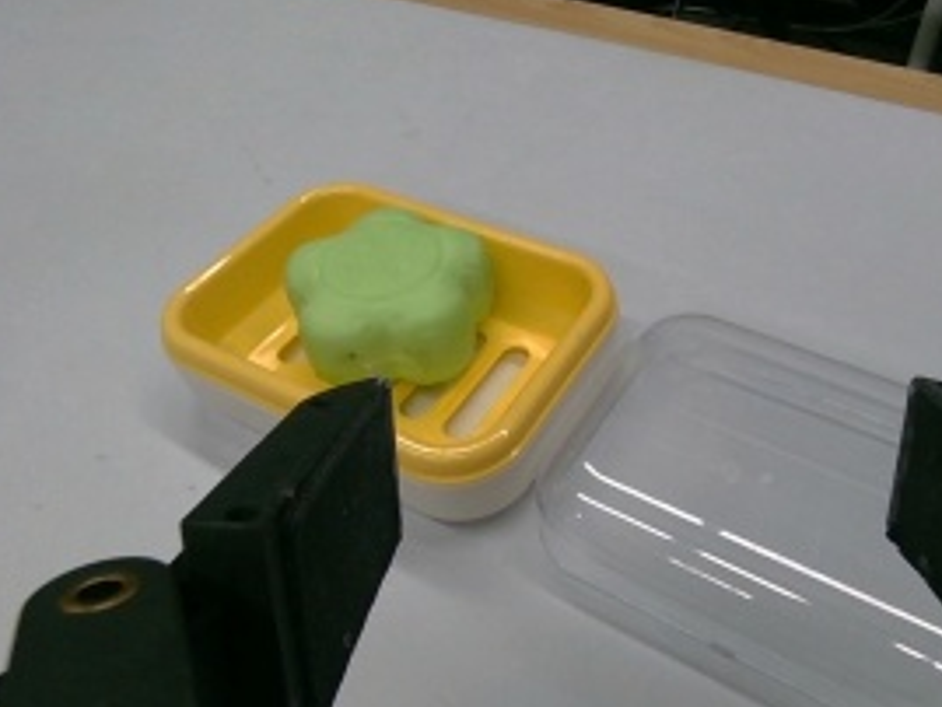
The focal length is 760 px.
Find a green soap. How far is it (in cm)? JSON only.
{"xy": [386, 281], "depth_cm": 22.8}
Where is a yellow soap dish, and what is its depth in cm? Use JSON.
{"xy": [481, 432], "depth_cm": 20.5}
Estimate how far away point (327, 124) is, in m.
0.376
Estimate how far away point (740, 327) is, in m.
0.272
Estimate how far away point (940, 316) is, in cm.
27.4
